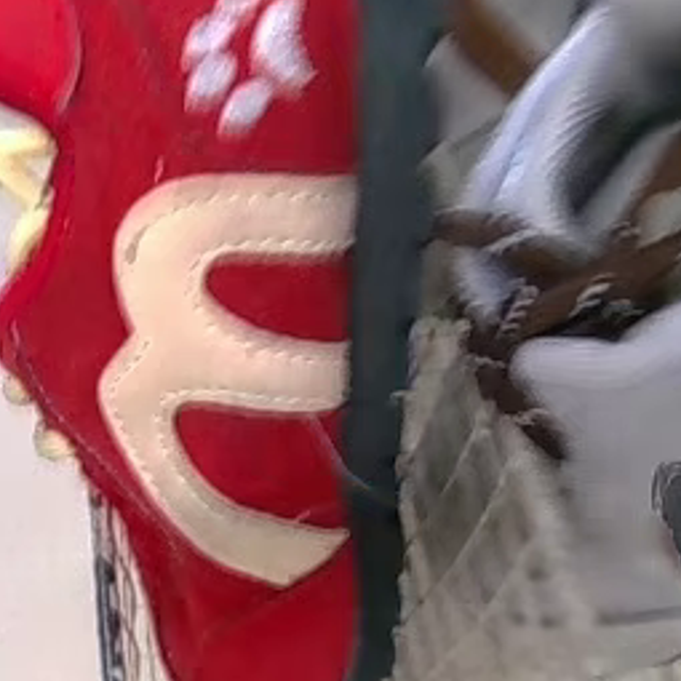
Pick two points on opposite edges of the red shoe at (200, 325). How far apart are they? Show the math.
Physical size ≈ 5.2 cm
Edge pixels: (3, 364), (352, 295)
Size in the image = √((352 - 3)² + (364 - 295)²) = 356 px
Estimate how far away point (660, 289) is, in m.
0.13
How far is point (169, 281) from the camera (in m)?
0.14
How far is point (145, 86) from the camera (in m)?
0.13
